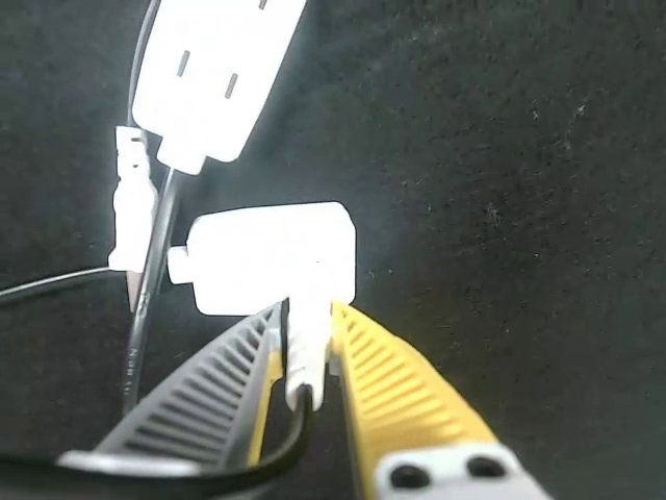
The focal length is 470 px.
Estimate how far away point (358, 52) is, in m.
0.14
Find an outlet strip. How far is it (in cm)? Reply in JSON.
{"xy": [212, 61], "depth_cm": 11.2}
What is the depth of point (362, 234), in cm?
16.1
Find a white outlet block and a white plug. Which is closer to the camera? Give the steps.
White outlet block: at (272, 255), depth ≈ 13.8 cm
White plug: at (305, 349), depth ≈ 11.5 cm
Depths: 11.5 < 13.8
Closer: white plug
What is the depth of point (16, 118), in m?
0.13
